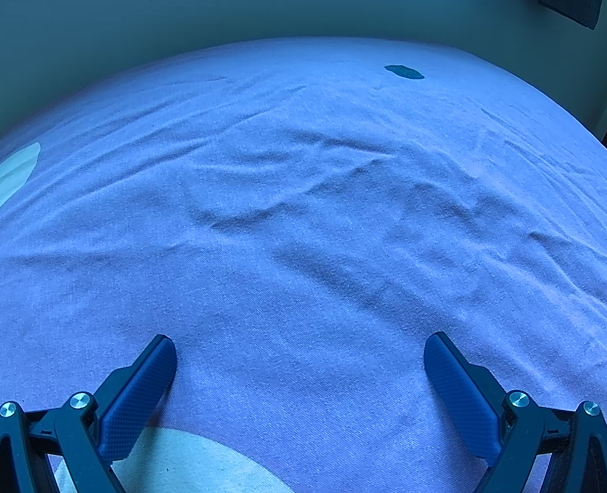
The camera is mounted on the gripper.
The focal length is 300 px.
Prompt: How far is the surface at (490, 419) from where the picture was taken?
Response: 61 millimeters

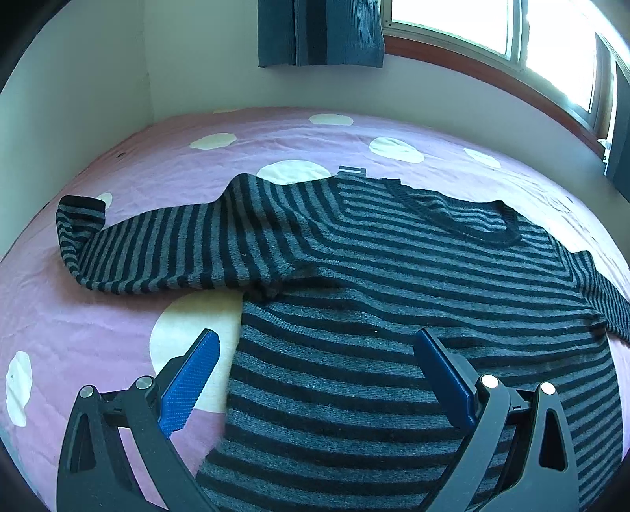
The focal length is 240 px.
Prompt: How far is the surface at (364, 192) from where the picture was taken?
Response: 285 millimeters

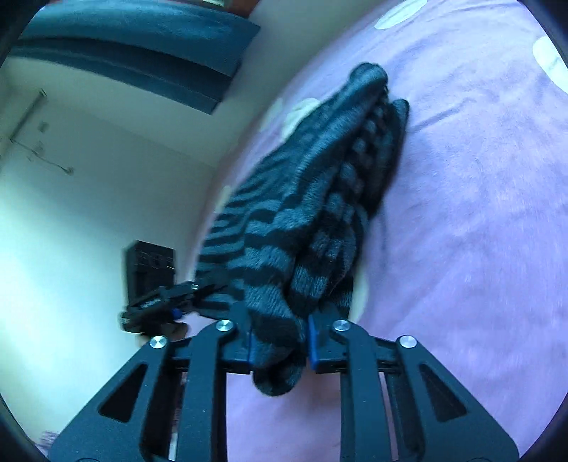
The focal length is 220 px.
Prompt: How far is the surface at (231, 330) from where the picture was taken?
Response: 77 millimeters

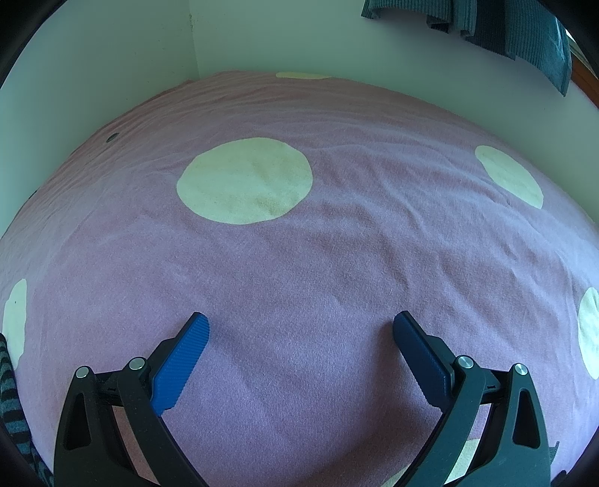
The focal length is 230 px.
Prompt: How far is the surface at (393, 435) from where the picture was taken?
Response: 77 millimeters

